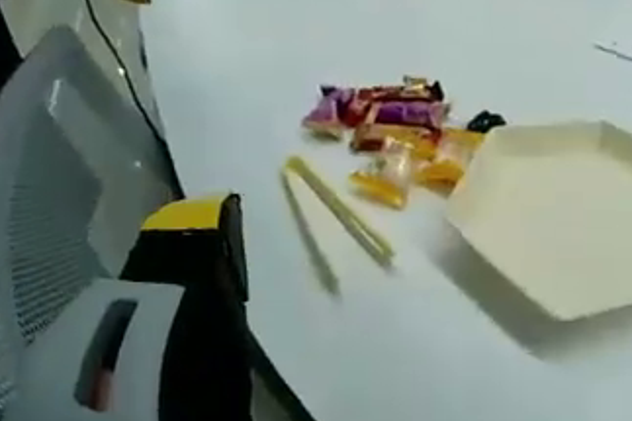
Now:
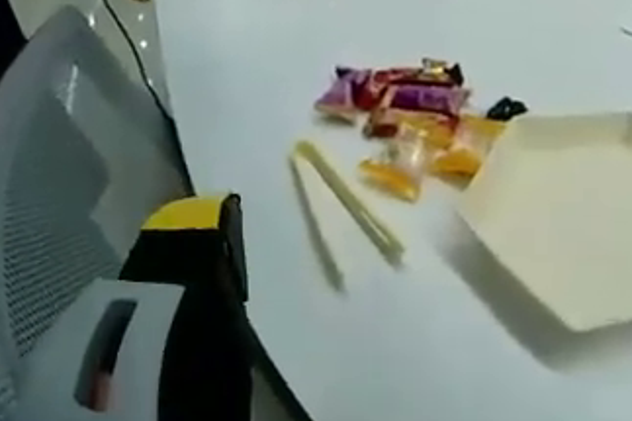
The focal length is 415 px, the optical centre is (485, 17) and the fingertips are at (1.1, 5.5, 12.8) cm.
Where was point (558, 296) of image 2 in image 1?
[545, 291]
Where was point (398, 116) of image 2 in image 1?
[382, 131]
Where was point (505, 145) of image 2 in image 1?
[486, 154]
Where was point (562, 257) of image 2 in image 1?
[546, 255]
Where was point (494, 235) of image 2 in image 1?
[480, 238]
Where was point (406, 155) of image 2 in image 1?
[392, 166]
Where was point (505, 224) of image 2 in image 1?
[490, 227]
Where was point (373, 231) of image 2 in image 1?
[364, 238]
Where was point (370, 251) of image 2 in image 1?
[362, 256]
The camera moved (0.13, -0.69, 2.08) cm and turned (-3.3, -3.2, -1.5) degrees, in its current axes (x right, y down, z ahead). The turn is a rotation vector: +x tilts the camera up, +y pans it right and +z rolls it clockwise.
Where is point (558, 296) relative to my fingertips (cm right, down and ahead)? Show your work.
Match in image 1: (545, 291)
Lens distortion: too large to triangulate
Estimated depth ~ 21.8 cm
Right of the camera ~ 4.6 cm
Down from the camera ~ 17.8 cm
From the fingertips = (right, down, depth) - fingertips = (4.6, 17.8, 21.8) - (1.1, 5.5, 12.8) = (3.5, 12.3, 9.0) cm
Between the fingers? no
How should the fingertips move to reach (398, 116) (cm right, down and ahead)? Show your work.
Match in image 1: (382, 131)
Lens distortion: too large to triangulate
Estimated depth ~ 36.9 cm
Right of the camera ~ -8.1 cm
Down from the camera ~ 9.1 cm
From the fingertips = (right, down, depth) - fingertips = (-8.1, 9.1, 36.9) - (1.1, 5.5, 12.8) = (-9.2, 3.6, 24.1) cm
Between the fingers? no
